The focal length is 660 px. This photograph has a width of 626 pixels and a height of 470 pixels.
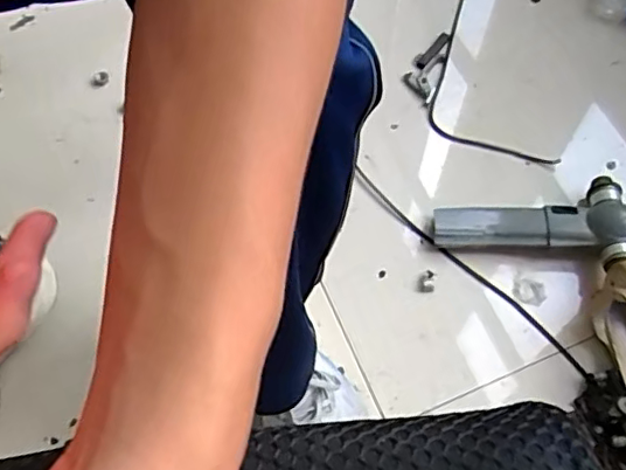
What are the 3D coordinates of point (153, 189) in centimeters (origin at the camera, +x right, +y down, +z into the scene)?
(-4.5, -1.3, 19.1)

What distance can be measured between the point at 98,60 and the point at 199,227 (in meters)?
0.794

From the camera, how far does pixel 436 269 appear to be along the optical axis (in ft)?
2.655

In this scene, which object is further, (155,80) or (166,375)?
(155,80)

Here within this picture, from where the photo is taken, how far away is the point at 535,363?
2.525ft

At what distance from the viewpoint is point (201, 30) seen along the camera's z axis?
0.202 m

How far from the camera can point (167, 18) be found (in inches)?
8.33

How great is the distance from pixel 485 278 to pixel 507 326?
64mm

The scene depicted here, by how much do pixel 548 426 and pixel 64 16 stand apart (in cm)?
82.4

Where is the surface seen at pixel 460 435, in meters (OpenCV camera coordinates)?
(0.064, 0.087, 0.282)

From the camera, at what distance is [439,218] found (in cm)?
83.6

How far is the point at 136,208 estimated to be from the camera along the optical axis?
193mm

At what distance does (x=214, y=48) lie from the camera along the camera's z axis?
0.199 metres

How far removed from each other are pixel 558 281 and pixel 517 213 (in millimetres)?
98

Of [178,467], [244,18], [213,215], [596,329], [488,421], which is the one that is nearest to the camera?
[178,467]

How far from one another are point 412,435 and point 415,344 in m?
0.518

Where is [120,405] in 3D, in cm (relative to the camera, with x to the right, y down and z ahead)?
(-4.6, 4.1, 16.1)

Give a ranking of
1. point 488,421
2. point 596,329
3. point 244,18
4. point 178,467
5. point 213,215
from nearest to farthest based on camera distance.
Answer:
point 178,467 → point 213,215 → point 244,18 → point 488,421 → point 596,329

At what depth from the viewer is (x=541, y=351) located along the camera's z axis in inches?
30.85

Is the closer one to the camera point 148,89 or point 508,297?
point 148,89

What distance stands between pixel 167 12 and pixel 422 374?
0.636 meters

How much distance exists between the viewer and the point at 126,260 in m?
0.187

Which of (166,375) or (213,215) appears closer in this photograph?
(166,375)
